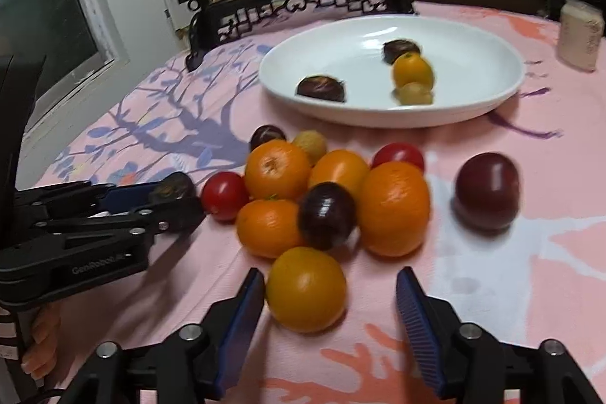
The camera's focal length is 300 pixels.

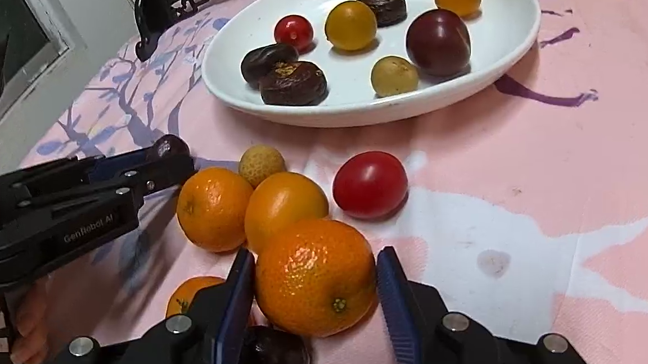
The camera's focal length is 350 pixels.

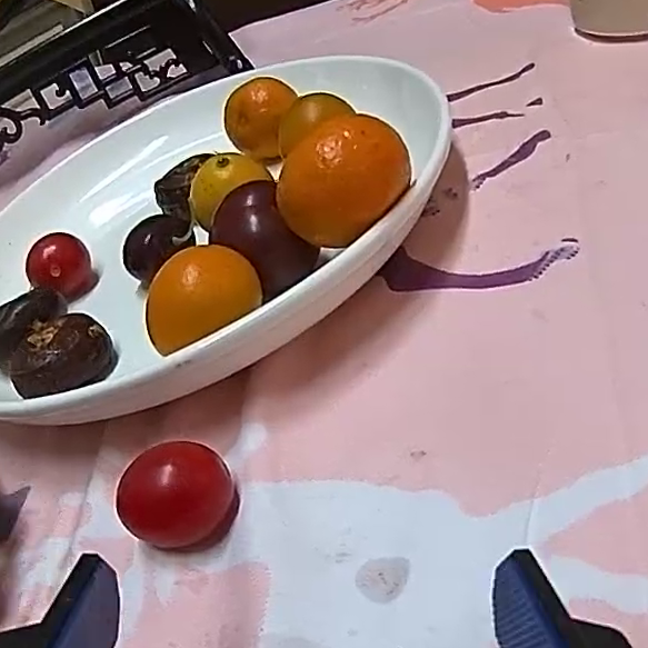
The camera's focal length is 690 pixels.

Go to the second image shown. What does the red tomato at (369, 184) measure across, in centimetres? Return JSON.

{"result_cm": 3.3}

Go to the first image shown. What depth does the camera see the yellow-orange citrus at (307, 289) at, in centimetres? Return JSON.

{"result_cm": 11.4}

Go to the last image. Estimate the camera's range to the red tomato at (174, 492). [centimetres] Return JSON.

{"result_cm": 17.9}

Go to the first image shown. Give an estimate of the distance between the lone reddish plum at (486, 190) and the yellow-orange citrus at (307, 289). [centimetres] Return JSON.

{"result_cm": 9.6}

